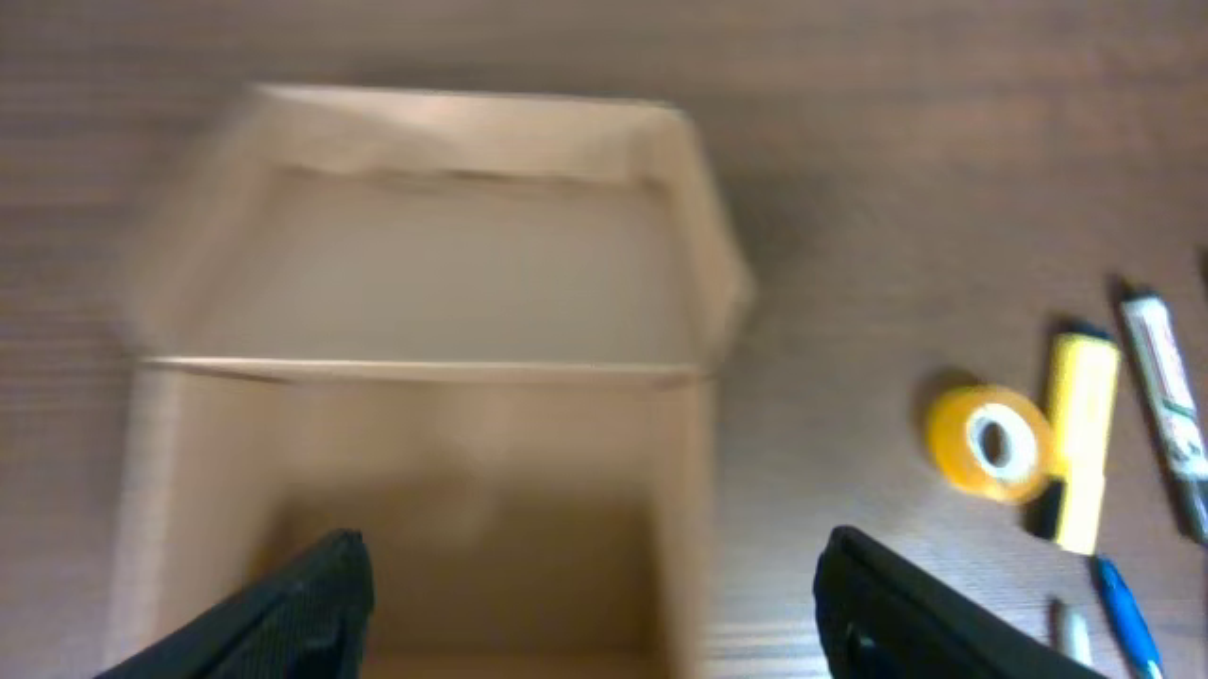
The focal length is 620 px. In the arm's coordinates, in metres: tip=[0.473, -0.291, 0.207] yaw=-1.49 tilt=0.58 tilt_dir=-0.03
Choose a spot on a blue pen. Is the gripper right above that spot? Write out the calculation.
Blue pen: pixel (1125, 619)
Where the gripper would land: (572, 459)
Error right in the image ≈ 0.285 m
Error up in the image ≈ -0.079 m
Image right, in the arm's axes = (cos(yaw), sin(yaw)) = (cos(-1.49), sin(-1.49)) = (0.081, -0.997)
Image up, in the arm's axes = (-sin(yaw), cos(yaw)) = (0.997, 0.081)
Move = error right · image right + error up · image up = 0.285 · (0.081, -0.997) + (-0.079) · (0.997, 0.081) = (-0.056, -0.291) m
New position = tip + move = (0.473, -0.291) + (-0.056, -0.291) = (0.417, -0.582) m
Length of the move = √((-0.056)² + (-0.291)²) = 0.296 m
Lined up (within 0.02 m)? 0.296 ≥ 0.02, so no
